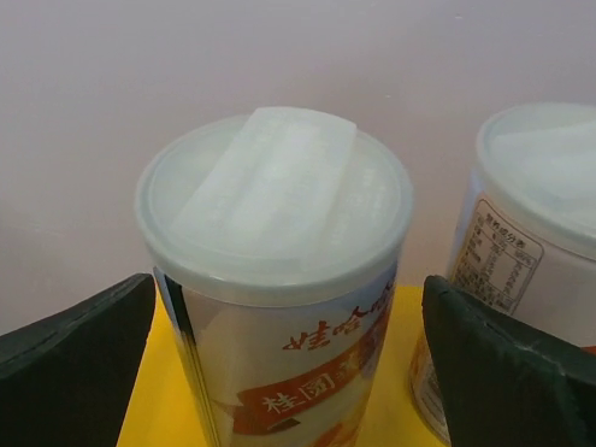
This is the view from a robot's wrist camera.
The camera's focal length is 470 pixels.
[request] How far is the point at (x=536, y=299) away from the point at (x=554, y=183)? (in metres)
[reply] 0.030 metres.
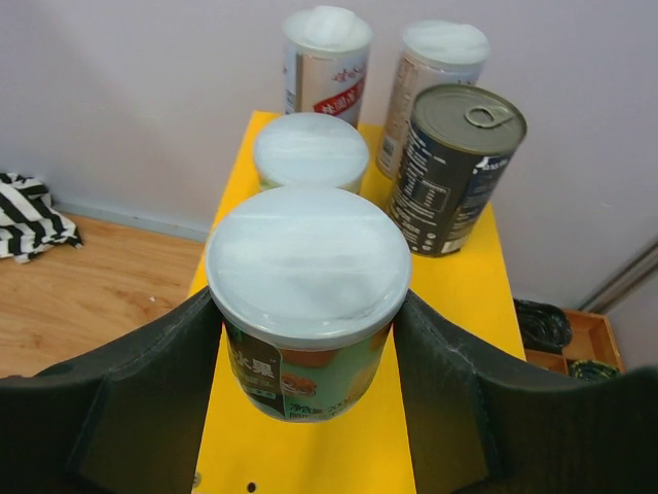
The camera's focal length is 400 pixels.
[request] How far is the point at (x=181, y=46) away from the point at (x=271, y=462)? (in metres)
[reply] 0.478 metres.
